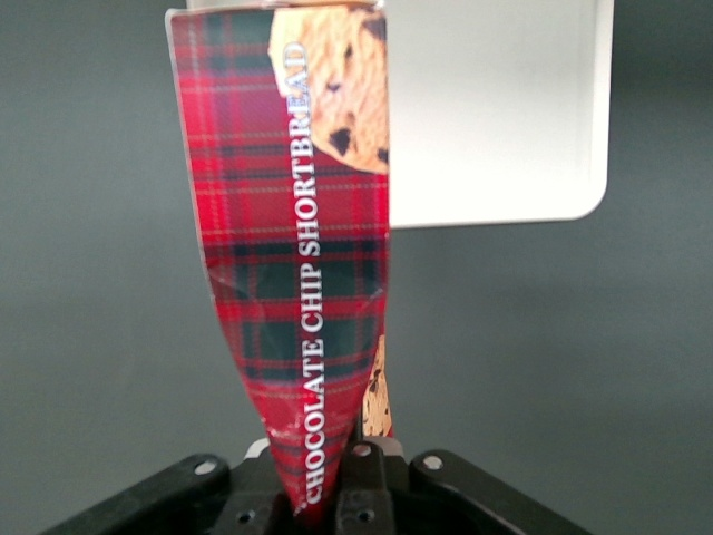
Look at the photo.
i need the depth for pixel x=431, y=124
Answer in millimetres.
408 mm
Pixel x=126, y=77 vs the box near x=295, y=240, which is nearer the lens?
the box near x=295, y=240
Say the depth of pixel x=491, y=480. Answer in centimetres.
10.1 cm
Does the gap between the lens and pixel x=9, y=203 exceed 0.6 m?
no
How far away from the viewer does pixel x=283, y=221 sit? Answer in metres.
0.074 m
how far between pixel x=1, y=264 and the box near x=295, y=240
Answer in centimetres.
51.2 cm
